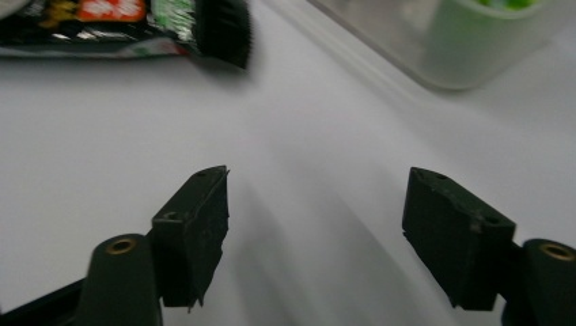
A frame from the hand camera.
<question>Compare the depth of point (262, 71) and point (415, 188). Which is farther?</question>
<answer>Point (262, 71)</answer>
<question>Does point (190, 232) appear closer to the camera than point (84, 113) in this picture? Yes or no?</question>
<answer>Yes</answer>
<question>Out of point (434, 49) and point (314, 205), which one is the farther away?</question>
<answer>Point (434, 49)</answer>
